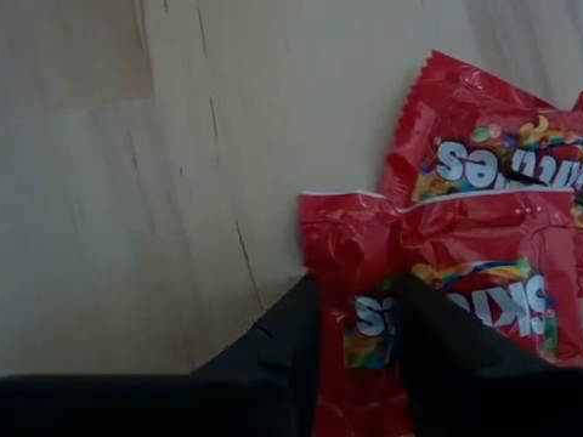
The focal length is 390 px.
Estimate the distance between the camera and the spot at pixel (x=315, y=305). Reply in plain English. The camera is 8.4 cm from the spot at pixel (x=315, y=305).
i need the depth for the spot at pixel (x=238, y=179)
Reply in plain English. 10.9 cm from the camera.
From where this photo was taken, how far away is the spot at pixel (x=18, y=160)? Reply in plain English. Around 9.8 cm.
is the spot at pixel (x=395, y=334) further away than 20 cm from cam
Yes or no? No
